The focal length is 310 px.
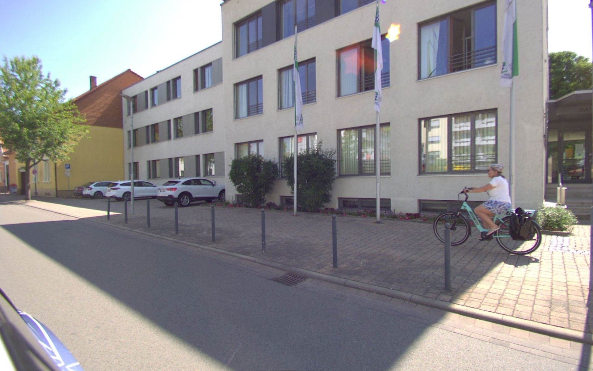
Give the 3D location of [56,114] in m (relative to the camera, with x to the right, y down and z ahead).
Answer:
(-21.82, -6.29, 28.60)

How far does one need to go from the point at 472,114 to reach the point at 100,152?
109 feet

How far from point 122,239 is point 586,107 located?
16.8 m

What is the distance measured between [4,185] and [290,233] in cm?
5753

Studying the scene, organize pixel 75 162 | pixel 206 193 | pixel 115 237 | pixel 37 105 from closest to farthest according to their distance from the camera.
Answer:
pixel 115 237
pixel 206 193
pixel 37 105
pixel 75 162

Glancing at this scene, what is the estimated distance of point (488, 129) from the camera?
983 cm

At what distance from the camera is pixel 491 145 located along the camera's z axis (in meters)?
9.80

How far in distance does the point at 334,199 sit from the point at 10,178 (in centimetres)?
4953

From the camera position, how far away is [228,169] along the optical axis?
17.6 metres

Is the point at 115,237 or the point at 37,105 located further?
the point at 37,105

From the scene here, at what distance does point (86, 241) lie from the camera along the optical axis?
8060mm

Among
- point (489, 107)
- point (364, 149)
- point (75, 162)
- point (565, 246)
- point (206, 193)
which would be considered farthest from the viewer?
point (75, 162)

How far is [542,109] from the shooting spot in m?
8.60

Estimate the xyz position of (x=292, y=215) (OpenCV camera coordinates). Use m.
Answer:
(0.04, 1.17, 11.86)

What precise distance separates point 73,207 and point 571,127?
89.9 feet

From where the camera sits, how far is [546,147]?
856 centimetres

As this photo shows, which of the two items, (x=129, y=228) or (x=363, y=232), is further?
(x=129, y=228)

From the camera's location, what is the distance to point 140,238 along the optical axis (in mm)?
8767

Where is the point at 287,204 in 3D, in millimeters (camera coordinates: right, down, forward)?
(-224, 1048, 16240)

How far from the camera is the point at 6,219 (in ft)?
42.8

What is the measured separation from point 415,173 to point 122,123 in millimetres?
32249

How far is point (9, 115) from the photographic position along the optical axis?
22.8 metres
